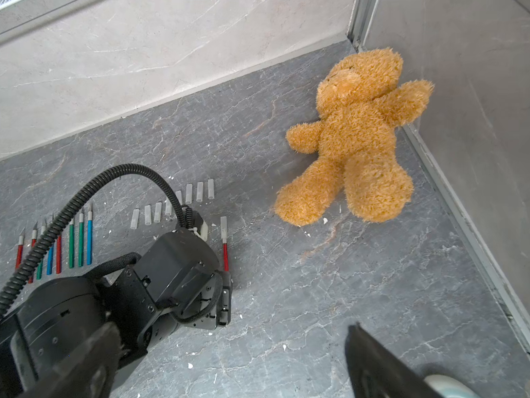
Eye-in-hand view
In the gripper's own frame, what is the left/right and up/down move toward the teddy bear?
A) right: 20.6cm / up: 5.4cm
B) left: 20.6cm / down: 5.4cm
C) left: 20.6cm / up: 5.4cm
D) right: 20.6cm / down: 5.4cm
A
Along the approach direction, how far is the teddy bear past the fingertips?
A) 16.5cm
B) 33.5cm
B
